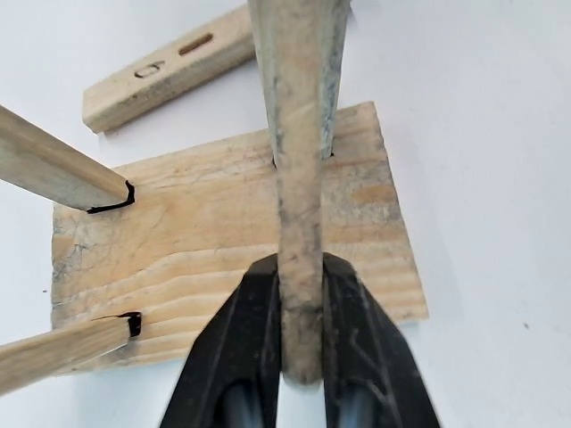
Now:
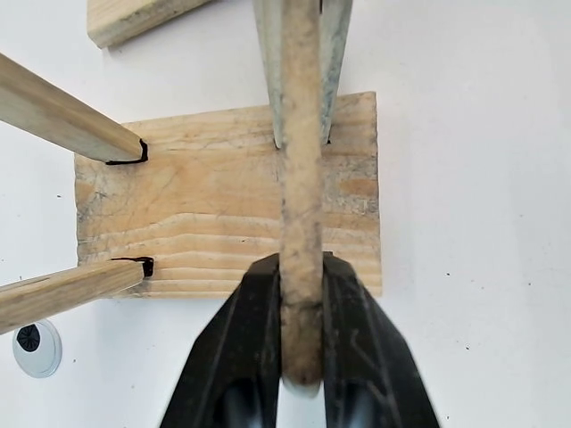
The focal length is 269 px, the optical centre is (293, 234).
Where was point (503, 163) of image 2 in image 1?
[545, 177]
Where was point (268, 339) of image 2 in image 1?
on the gripper
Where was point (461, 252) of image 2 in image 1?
[528, 283]
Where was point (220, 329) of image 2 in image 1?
on the gripper
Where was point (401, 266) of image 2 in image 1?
[461, 310]
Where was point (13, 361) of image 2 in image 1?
out of view
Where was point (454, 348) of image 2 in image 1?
[549, 406]
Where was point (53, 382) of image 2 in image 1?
out of view
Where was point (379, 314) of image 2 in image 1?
on the gripper
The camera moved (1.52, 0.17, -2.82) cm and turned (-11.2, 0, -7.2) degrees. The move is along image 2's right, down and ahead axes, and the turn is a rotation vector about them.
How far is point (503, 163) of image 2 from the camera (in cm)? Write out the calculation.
Match in image 1: (545, 177)
Lens distortion: small
Without the rotation = (545, 177) rotated by (11.2, 0, 7.2) degrees = (567, 154)
Shift in x = 567 − 503 = 64 px
Pixels from centre = 567 − 293 = 274 px
Depth = (focal length × move right − pixels from centre × move ahead) / shift = (269 × 1.52 − 274 × (-2.82)) / 64 = (408.88 − (-772.68)) / 64 = 1181.56 / 64 = 18.5 cm
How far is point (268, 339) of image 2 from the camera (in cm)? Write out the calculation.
Match in image 1: it moves with the camera, so can't triangulate
Depth ≈ 6.0 cm
